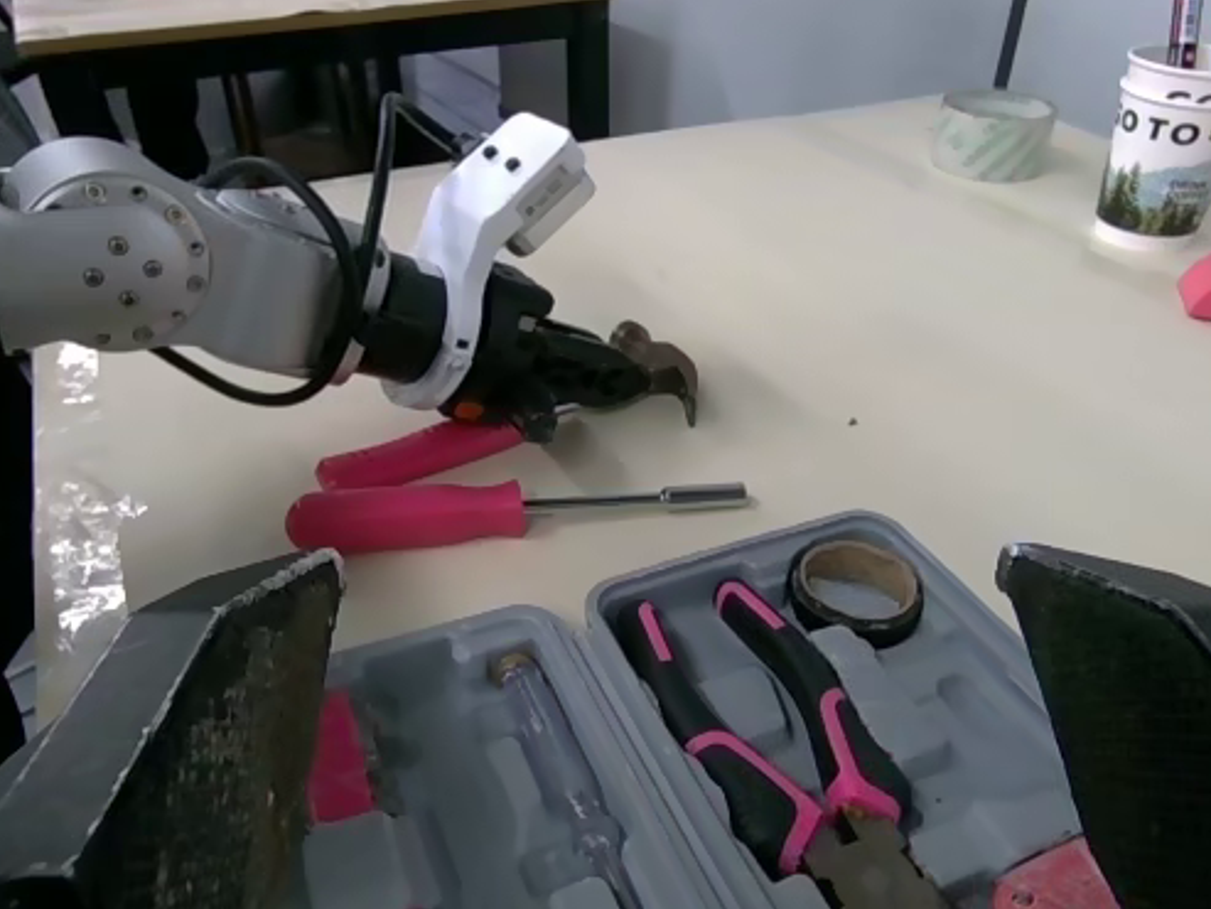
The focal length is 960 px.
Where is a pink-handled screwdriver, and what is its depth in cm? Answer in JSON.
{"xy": [436, 514], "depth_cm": 35.5}
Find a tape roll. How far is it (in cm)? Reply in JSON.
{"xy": [991, 133], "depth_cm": 65.3}
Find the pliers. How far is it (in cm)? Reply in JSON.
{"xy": [838, 838], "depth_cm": 24.6}
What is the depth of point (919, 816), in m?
0.252
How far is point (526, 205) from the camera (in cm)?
35.5
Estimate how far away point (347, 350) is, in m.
0.349
